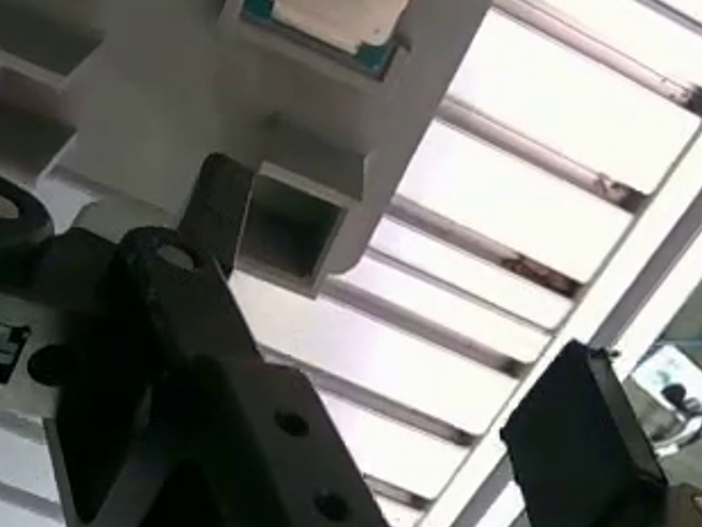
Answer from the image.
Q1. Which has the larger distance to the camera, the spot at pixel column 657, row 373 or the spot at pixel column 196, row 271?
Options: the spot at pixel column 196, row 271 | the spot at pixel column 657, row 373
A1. the spot at pixel column 657, row 373

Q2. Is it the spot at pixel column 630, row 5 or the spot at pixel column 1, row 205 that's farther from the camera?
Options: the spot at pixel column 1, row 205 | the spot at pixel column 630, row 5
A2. the spot at pixel column 630, row 5

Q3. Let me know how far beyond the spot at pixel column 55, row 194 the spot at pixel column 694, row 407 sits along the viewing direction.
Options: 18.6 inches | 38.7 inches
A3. 38.7 inches

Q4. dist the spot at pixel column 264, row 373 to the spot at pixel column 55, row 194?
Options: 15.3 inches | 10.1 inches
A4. 10.1 inches

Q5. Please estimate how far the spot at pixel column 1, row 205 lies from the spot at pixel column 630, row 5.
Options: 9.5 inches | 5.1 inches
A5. 9.5 inches

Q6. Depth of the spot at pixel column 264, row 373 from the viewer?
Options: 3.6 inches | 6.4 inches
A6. 3.6 inches

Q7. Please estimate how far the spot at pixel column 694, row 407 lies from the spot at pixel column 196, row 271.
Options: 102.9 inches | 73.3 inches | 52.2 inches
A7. 52.2 inches

